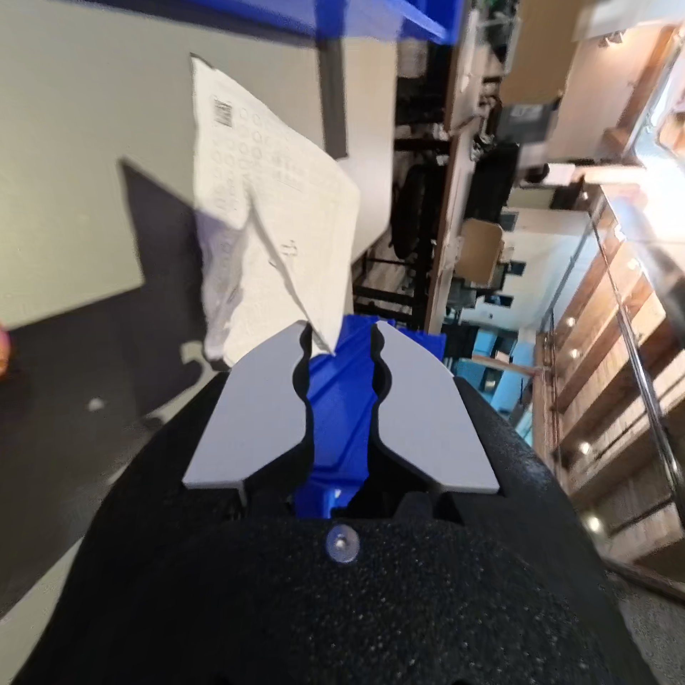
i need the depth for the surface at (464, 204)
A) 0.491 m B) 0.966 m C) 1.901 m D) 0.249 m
C
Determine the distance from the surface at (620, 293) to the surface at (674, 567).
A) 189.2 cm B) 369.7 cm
B
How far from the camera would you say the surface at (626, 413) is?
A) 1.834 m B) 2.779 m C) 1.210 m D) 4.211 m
D
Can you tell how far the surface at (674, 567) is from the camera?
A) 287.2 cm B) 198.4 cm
A
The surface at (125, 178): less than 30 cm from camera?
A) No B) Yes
B
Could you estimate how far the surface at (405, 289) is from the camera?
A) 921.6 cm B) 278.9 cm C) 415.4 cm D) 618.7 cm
C
